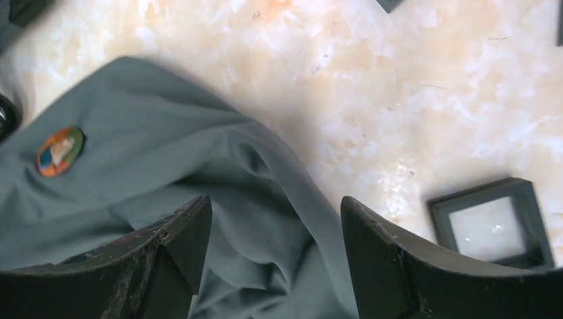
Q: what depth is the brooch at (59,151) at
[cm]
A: 22.6 cm
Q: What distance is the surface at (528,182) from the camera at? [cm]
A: 20.8 cm
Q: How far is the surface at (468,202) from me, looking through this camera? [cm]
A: 21.4 cm
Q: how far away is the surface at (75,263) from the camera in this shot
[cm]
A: 6.5 cm
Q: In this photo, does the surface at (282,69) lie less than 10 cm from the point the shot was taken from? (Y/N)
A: N
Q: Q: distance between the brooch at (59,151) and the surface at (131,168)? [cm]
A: 6.3 cm
